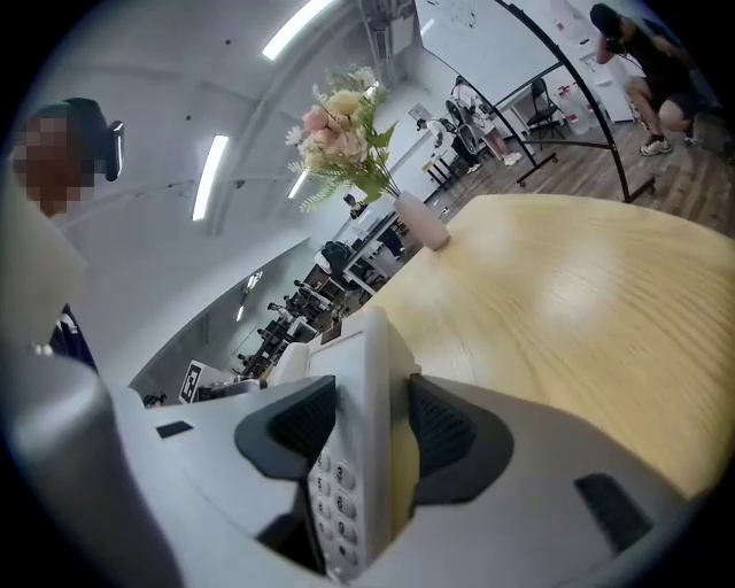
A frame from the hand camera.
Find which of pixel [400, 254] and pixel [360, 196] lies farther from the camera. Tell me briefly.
Looks like pixel [360, 196].
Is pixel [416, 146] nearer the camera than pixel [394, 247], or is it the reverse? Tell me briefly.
It's pixel [394, 247].
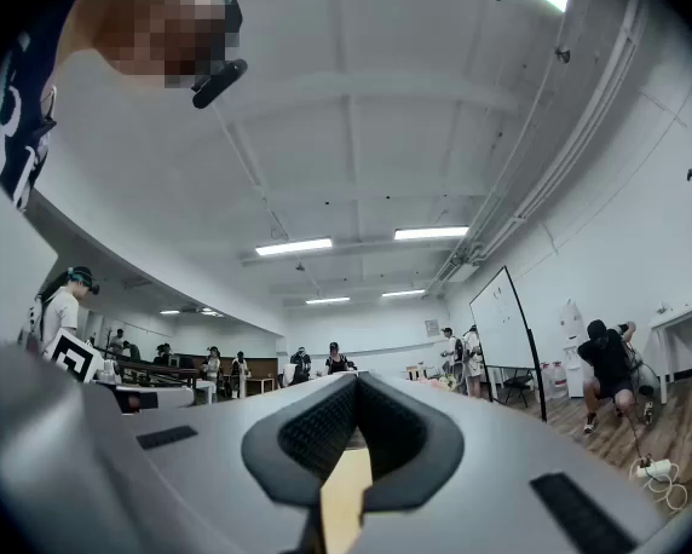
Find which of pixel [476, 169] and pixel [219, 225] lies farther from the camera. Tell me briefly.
Looks like pixel [219, 225].
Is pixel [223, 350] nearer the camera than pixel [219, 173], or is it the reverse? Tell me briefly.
It's pixel [219, 173].
